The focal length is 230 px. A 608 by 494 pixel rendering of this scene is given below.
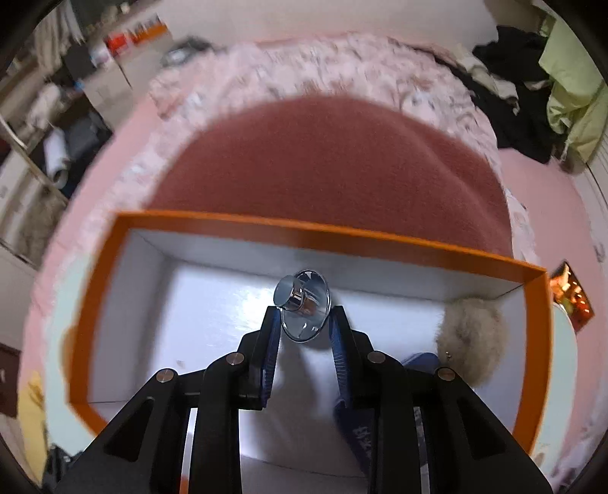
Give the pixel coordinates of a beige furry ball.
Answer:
(471, 334)

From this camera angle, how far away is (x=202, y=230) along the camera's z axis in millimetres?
106

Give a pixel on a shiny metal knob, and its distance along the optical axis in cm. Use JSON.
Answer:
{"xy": [302, 304], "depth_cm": 10.4}

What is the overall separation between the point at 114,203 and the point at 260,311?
1.247ft

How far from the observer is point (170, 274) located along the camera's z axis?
0.492 feet

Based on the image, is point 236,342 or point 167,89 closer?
point 236,342

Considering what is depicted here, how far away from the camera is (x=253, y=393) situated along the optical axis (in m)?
0.061

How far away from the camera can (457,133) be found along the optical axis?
368 mm

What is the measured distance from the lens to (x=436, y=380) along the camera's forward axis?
57mm

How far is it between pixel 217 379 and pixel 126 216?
0.108 metres

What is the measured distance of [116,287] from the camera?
0.110m

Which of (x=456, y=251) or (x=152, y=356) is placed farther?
(x=152, y=356)

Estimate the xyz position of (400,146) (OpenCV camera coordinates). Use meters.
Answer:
(0.067, -0.073, 0.136)

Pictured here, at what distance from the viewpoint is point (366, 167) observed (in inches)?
5.19

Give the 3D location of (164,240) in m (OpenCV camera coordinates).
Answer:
(-0.083, -0.009, 0.126)

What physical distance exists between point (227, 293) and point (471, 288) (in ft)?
0.464

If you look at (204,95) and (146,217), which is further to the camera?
(204,95)

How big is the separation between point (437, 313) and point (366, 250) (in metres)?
0.070

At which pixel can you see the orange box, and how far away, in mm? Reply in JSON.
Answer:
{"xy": [304, 232], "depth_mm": 90}

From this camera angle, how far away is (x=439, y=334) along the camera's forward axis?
112 mm
